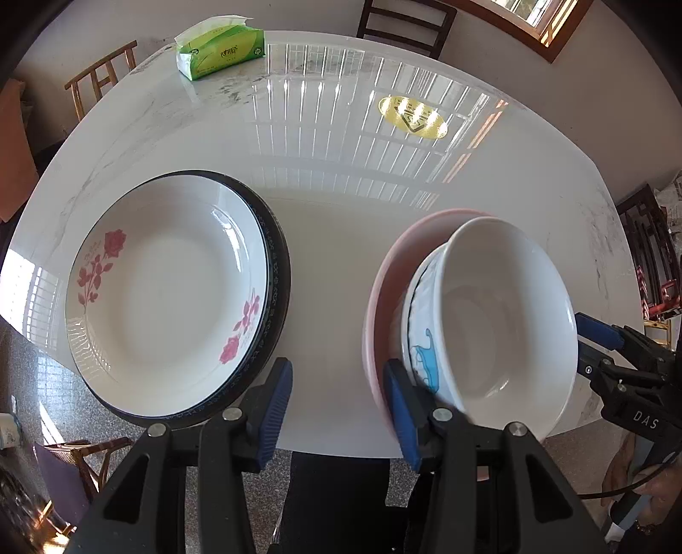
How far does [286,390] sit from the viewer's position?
0.10 m

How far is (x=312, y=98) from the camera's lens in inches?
10.25

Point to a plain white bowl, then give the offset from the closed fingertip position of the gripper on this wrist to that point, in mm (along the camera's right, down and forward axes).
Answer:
(507, 315), offset (117, -20, 20)

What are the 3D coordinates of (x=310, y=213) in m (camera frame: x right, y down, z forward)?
(-0.022, -0.068, 0.209)

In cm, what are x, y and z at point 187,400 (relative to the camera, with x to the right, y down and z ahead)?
(-8.6, 6.1, 12.5)

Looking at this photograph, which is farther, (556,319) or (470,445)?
(556,319)

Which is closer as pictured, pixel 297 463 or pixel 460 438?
pixel 460 438

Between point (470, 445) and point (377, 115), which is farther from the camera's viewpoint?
point (377, 115)

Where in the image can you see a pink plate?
[382,289]

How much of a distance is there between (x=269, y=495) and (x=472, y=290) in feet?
3.10

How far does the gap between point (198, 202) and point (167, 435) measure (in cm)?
16.1

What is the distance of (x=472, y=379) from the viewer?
0.486 feet

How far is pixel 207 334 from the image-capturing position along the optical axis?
15.8cm

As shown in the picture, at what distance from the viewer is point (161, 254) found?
168mm

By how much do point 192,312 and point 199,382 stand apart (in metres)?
0.05

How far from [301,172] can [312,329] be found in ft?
0.47

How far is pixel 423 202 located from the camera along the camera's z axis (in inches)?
9.08

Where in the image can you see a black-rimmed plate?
[278,273]

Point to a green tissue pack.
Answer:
[222, 51]

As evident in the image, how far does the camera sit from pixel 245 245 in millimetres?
161

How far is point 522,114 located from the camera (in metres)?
0.37

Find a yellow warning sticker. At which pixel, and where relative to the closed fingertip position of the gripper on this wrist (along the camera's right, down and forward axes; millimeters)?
(414, 116), offset (103, -270, 146)

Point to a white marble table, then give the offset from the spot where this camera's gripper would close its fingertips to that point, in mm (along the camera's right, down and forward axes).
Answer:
(342, 180), offset (5, -140, 94)
